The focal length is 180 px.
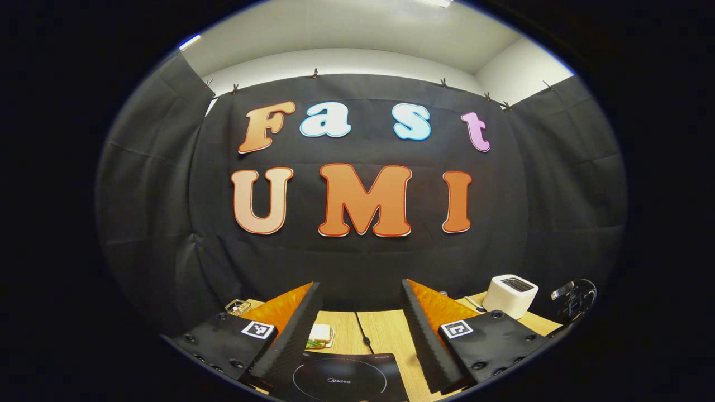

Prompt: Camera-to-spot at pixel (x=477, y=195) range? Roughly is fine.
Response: The range from the camera to the spot at pixel (x=477, y=195) is 65 cm.

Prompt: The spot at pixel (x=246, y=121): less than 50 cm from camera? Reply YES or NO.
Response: NO

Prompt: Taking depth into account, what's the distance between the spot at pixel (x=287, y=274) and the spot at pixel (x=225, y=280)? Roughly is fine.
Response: In the real scene, the spot at pixel (x=287, y=274) and the spot at pixel (x=225, y=280) are separated by 35 cm, point to point.

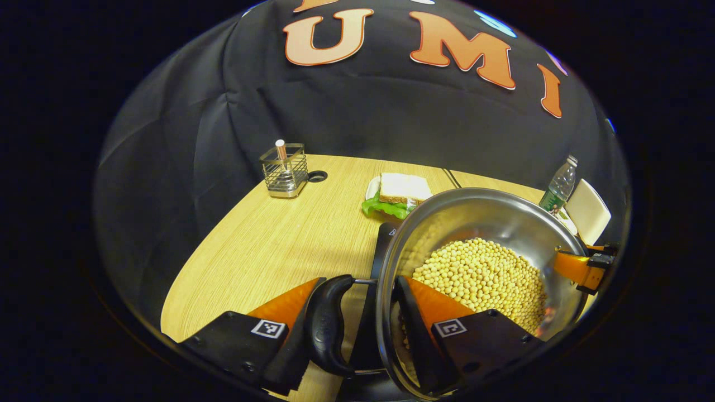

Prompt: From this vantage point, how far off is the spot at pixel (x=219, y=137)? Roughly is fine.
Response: The z-distance from the camera to the spot at pixel (x=219, y=137) is 39 cm.

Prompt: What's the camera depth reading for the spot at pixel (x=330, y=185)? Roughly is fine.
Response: The distance from the camera to the spot at pixel (x=330, y=185) is 38 cm.

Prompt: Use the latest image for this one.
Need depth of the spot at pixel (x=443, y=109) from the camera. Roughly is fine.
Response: The distance from the camera to the spot at pixel (x=443, y=109) is 38 cm.

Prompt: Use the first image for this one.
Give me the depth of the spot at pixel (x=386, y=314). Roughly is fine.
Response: Judging by eye, the spot at pixel (x=386, y=314) is 54 cm from the camera.

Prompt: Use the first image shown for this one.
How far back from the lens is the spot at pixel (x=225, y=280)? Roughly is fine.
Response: The depth of the spot at pixel (x=225, y=280) is 57 cm.

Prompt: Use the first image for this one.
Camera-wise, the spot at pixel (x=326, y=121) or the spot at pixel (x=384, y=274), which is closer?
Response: Between the spot at pixel (x=326, y=121) and the spot at pixel (x=384, y=274), the lens is nearest to the spot at pixel (x=384, y=274).

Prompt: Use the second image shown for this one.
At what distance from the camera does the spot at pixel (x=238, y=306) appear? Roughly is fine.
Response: Looking through the camera, the spot at pixel (x=238, y=306) is about 15 cm away.

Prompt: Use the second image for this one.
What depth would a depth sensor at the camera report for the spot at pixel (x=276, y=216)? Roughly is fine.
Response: From where the picture was taken, the spot at pixel (x=276, y=216) is about 29 cm away.

